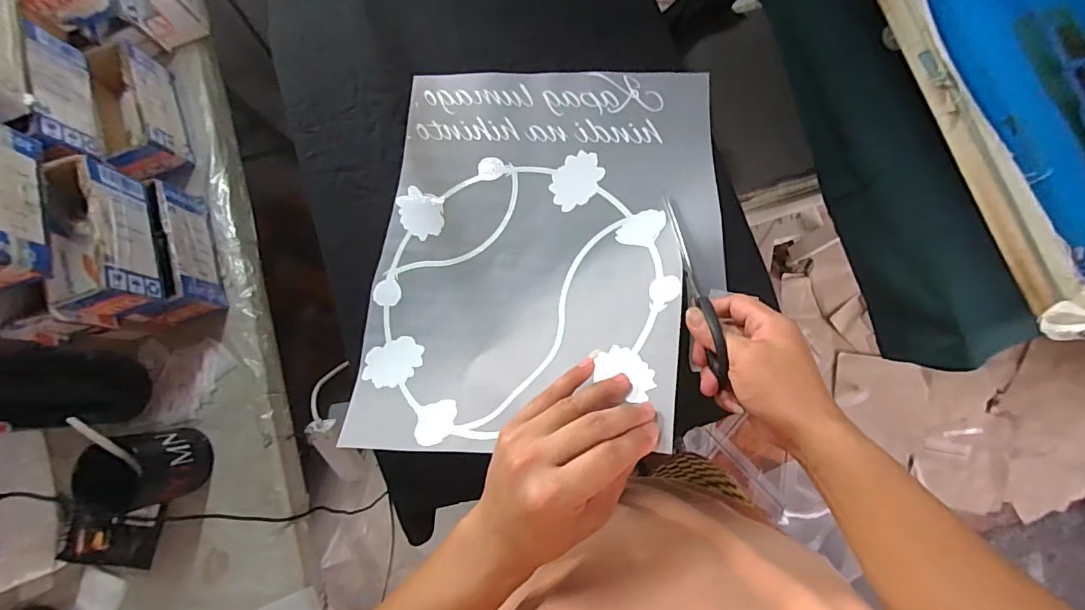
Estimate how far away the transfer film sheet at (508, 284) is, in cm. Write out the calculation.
Endpoints: (373, 275), (726, 275)
Physical size ≈ 30.6 cm
Size in the image = 726 - 373 = 353 px
Focal length ≈ 480 px
Distance = focal length * physical size / size in the image = 480 * 30.6 / 353 = 41.6 cm
